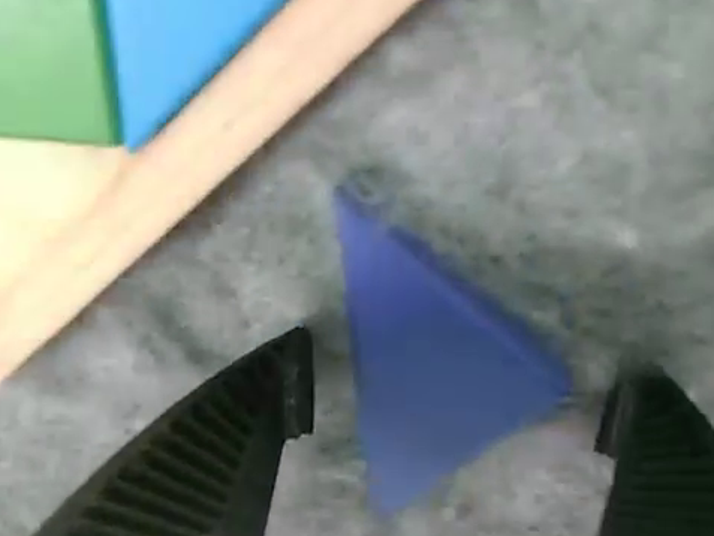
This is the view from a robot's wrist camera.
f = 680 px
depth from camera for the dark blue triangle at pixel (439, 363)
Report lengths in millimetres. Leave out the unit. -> 131
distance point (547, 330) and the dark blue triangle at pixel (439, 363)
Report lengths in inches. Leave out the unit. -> 0.8
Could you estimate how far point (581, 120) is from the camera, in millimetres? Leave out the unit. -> 108
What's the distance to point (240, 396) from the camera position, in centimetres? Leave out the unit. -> 11.3
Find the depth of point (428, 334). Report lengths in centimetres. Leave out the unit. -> 12.8
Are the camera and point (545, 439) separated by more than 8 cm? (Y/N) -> Y
